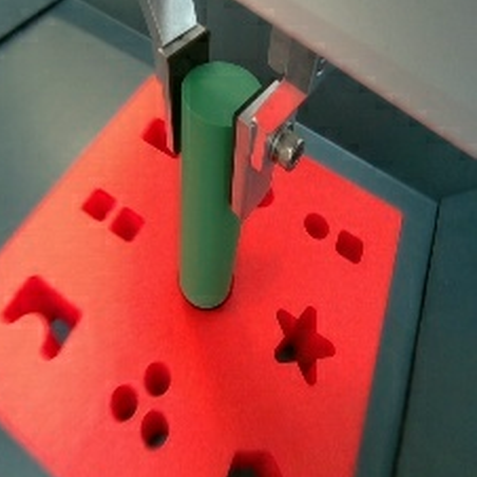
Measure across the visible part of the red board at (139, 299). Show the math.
True size ≈ 23.2 cm
Edges: (13, 236), (364, 412)
Apparent size = √((364 − 13)² + (412 − 236)²) = 393 px
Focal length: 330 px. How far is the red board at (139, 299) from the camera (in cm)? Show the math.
Depth = focal length × true size / apparent size = 330 × 23.2 / 393 = 19.5 cm
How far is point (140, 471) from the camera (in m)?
0.164
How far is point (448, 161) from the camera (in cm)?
30.3
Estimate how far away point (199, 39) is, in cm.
12.9
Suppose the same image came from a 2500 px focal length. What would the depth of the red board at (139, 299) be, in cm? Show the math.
Depth = focal length × true size / apparent size = 2500 × 23.2 / 393 = 147.6 cm
